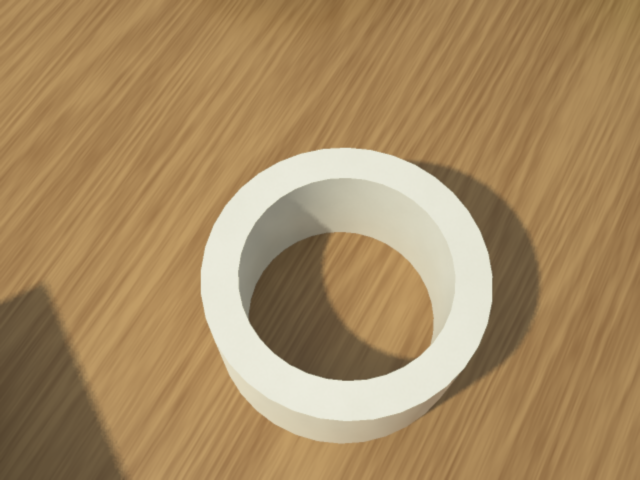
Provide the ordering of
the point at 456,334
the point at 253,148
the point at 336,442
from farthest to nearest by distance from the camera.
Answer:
the point at 253,148
the point at 336,442
the point at 456,334

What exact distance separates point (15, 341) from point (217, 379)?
0.08m

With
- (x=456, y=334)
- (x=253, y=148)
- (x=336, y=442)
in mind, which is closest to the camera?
(x=456, y=334)

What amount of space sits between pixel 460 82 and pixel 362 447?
177 mm

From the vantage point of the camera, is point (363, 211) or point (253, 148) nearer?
point (363, 211)

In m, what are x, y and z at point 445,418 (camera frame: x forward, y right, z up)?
(0.280, 0.049, -0.069)

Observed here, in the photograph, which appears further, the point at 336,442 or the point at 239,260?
the point at 336,442

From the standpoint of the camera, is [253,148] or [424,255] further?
[253,148]

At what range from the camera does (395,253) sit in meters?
0.31

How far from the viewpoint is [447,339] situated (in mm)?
243

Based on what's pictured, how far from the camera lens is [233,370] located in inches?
9.61

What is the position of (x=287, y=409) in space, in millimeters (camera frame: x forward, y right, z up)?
(236, -11, -55)

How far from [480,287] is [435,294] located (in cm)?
4.1

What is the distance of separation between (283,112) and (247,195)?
84 mm

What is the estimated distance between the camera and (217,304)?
0.812ft

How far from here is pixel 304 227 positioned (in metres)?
0.30

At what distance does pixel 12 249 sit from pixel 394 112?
0.18 metres

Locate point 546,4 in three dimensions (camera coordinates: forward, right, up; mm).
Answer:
(365, 114, 119)

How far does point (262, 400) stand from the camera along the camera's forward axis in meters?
0.25

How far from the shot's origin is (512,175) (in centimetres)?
32.5

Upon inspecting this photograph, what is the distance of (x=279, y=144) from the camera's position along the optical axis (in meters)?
0.33

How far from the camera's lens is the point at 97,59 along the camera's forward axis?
0.35 m

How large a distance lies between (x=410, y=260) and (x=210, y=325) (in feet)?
0.32
